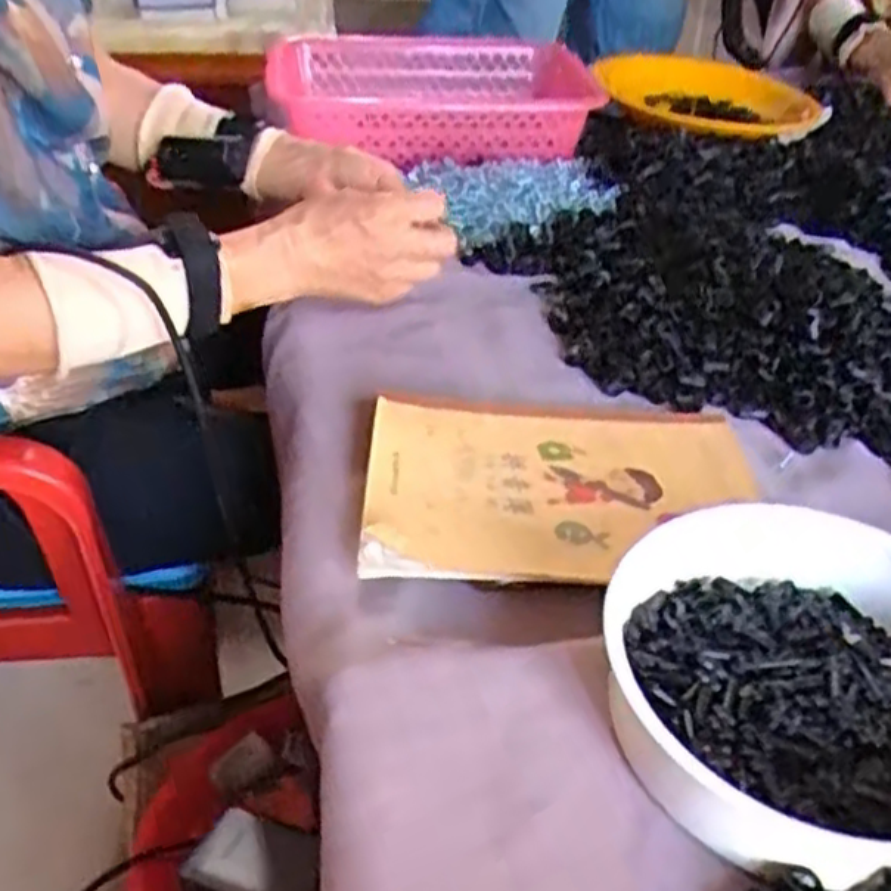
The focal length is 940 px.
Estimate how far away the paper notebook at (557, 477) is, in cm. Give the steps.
Edges: (367, 474), (760, 497)
True size ≈ 21.0 cm
Size in pixels = √((760 − 367)² + (497 − 474)²) = 394 px
Depth = focal length × true size / size in pixels = 940 × 21.0 / 394 = 50.1 cm
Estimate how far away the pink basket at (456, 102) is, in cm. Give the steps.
Edges: (266, 93), (606, 104)
True size ≈ 31.6 cm
Size in pixels = √((606 − 266)² + (104 − 93)²) = 340 px
Depth = focal length × true size / size in pixels = 940 × 31.6 / 340 = 87.4 cm
